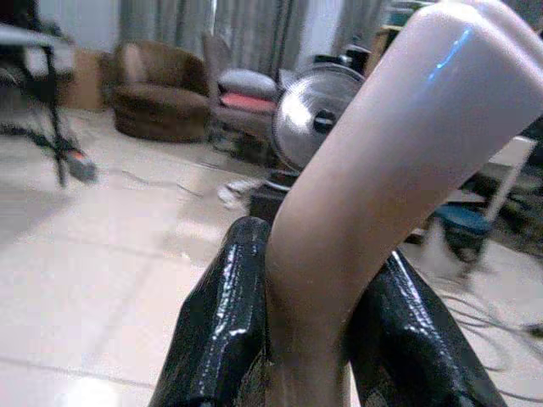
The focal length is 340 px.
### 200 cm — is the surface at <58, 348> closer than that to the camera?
yes

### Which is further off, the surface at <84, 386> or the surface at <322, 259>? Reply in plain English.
Of the surface at <84, 386> and the surface at <322, 259>, the more distant from the viewpoint is the surface at <84, 386>.

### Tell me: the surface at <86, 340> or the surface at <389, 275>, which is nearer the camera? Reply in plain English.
In this photo, of the surface at <86, 340> and the surface at <389, 275>, the one closer to the camera is the surface at <389, 275>.

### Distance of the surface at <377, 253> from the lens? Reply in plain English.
From the look of it, the surface at <377, 253> is 6.0 cm from the camera.

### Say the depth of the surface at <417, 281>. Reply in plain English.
The surface at <417, 281> lies at roughly 6.1 cm from the camera.

